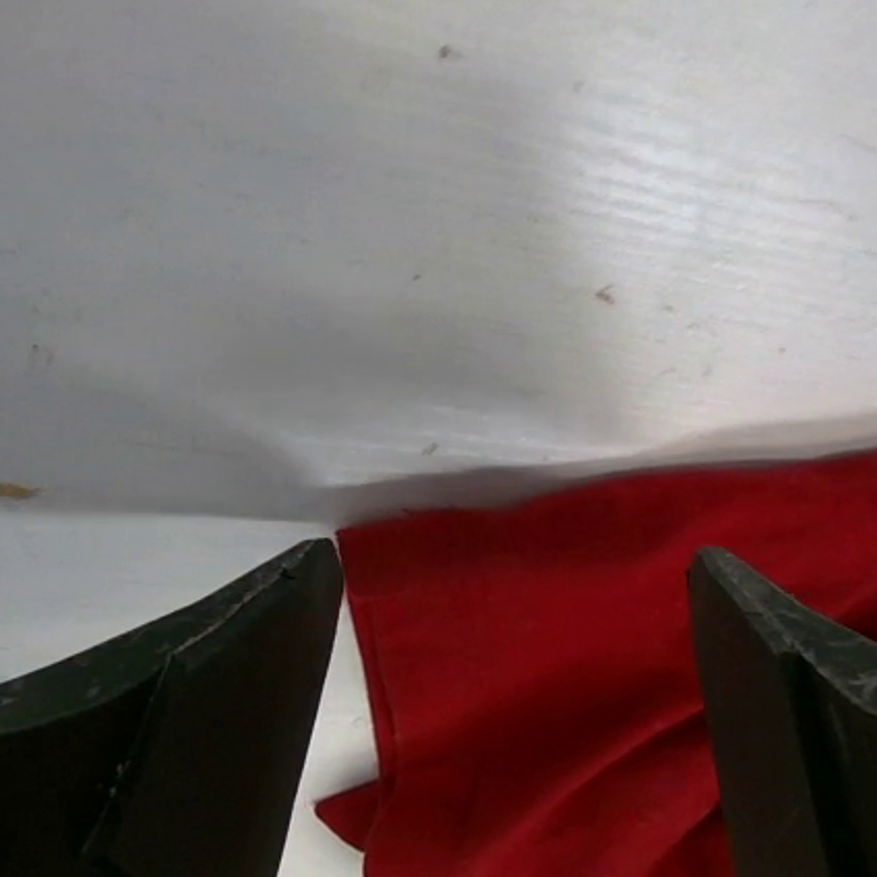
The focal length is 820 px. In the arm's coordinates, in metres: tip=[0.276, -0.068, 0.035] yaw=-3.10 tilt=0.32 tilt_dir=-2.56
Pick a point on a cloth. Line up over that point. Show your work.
Cloth: pixel (538, 820)
Spot straight below the gripper: (488, 497)
Error right in the picture ≈ 0.003 m
Error up in the picture ≈ -0.093 m
Picture right, in the arm's axes = (cos(yaw), sin(yaw)) = (cos(-3.10), sin(-3.10)) = (-0.999, -0.042)
Picture up, in the arm's axes = (-sin(yaw), cos(yaw)) = (0.042, -0.999)
Move = error right * picture right + error up * picture up = 0.003 * (-0.999, -0.042) + (-0.093) * (0.042, -0.999) = (-0.007, 0.093) m
Goal = tip + move = (0.276, -0.068) + (-0.007, 0.093) = (0.269, 0.025) m
Distance to move = sqrt((-0.007)^2 + 0.093^2) = 0.093 m
Lined up before the move (within 0.02 m)? 0.093 >= 0.02, so no
